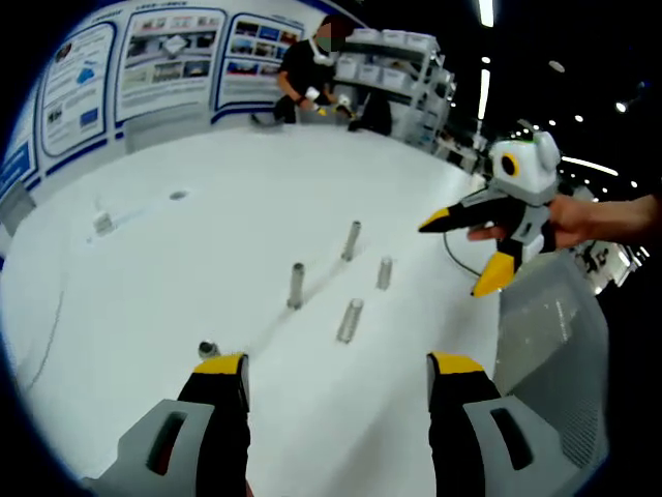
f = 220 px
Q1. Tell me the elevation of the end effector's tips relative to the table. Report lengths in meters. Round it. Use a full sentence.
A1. The tool tip's height over the table is 0.08 metres.

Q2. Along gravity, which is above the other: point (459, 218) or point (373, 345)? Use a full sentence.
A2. Of point (459, 218) and point (373, 345), point (459, 218) is higher.

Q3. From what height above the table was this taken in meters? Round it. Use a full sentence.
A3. The lens's height over the table is 0.20 metres.

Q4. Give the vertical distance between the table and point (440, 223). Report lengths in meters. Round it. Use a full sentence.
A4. Measured up from the table, point (440, 223) is at 0.09 metres.

